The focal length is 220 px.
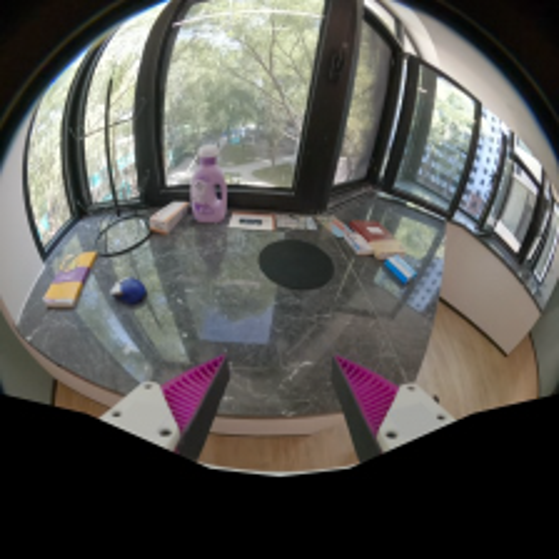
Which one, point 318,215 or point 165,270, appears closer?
point 165,270

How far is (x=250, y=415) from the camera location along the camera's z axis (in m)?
0.319

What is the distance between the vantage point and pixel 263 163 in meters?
0.756

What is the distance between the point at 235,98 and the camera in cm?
55.9

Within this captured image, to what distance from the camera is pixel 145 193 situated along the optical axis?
0.719 meters

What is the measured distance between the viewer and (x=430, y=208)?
4.010 feet

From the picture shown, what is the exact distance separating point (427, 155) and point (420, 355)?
1324 mm

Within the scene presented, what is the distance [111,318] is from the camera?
1.316 feet

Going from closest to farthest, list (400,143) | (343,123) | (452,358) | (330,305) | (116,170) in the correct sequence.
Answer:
(330,305) < (343,123) < (116,170) < (400,143) < (452,358)

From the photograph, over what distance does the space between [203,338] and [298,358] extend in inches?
7.72

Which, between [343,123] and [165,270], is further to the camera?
[343,123]

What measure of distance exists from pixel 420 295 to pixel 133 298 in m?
0.816

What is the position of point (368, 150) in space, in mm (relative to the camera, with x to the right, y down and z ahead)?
(528, -765, 1065)

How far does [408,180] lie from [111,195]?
69.00 inches

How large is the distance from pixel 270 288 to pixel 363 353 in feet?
0.886

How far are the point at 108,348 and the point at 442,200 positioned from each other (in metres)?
1.933

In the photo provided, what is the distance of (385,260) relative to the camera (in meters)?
0.702

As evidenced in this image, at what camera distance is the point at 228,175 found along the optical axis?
778 millimetres

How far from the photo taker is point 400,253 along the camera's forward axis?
71.1 cm

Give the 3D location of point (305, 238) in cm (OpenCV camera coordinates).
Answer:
(8.8, -13.8, 73.3)

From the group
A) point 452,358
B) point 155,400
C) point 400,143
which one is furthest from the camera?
point 452,358

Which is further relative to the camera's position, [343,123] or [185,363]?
[343,123]

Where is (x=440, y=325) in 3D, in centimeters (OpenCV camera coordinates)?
(148.9, 43.5, 157.9)
